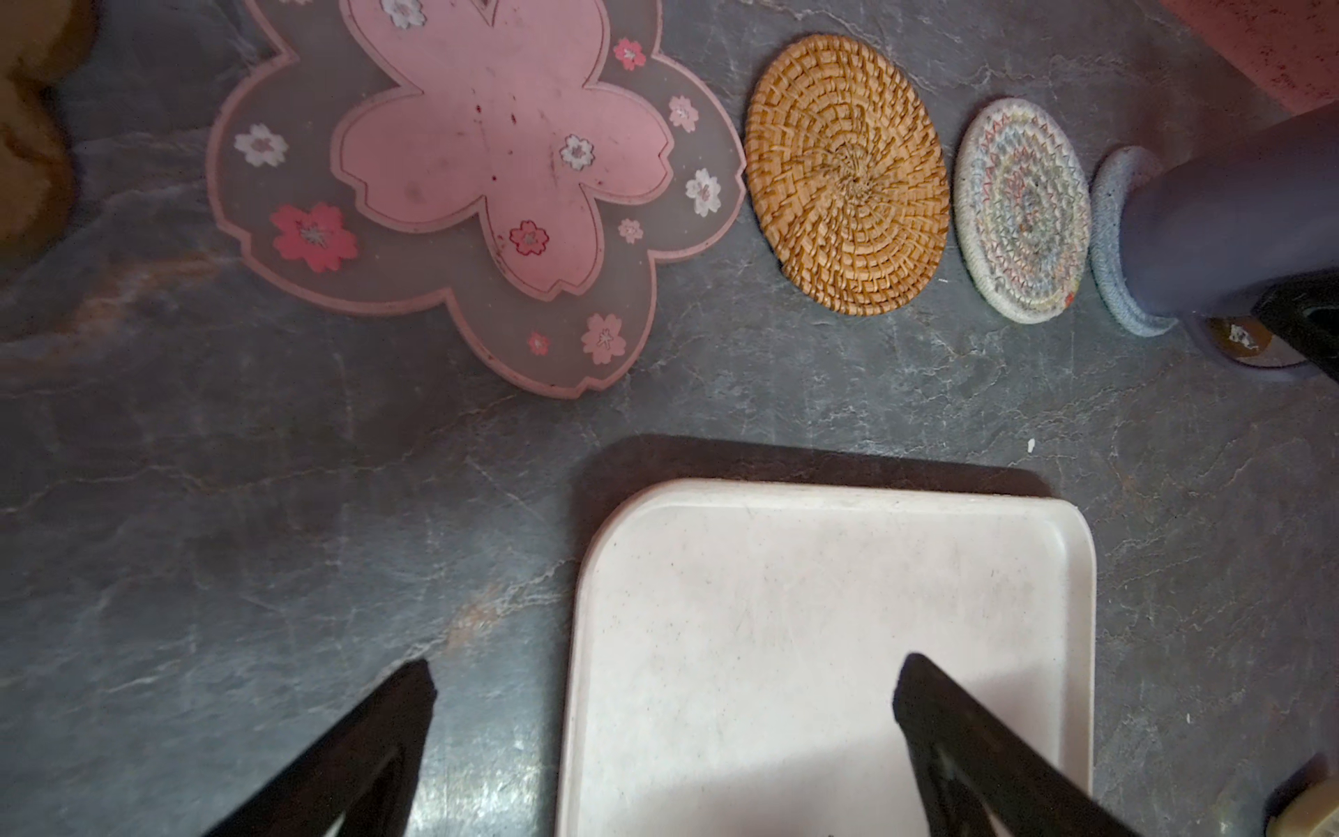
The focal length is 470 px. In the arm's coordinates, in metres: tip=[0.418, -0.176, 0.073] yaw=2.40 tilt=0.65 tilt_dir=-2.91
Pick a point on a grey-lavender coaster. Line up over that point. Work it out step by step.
Grey-lavender coaster: at (1114, 245)
Going straight down, the gripper lands at: (592, 606)
Offset right in the picture ~ 0.306 m
Offset up in the picture ~ 0.150 m
Picture right, in the arm's axes = (cos(yaw), sin(yaw)) = (cos(2.40), sin(2.40)) = (-0.737, 0.675)
Picture up, in the arm's axes = (-sin(yaw), cos(yaw)) = (-0.675, -0.737)
Move = offset right * picture right + offset up * picture up = 0.306 * (-0.737, 0.675) + 0.150 * (-0.675, -0.737) = (-0.327, 0.096) m
Target = tip + move = (0.418, -0.176) + (-0.327, 0.096) = (0.091, -0.080) m
Distance to move = sqrt((-0.327)**2 + 0.096**2) = 0.341 m
Lined up to begin with (within 0.02 m)? 0.341 >= 0.02, so no
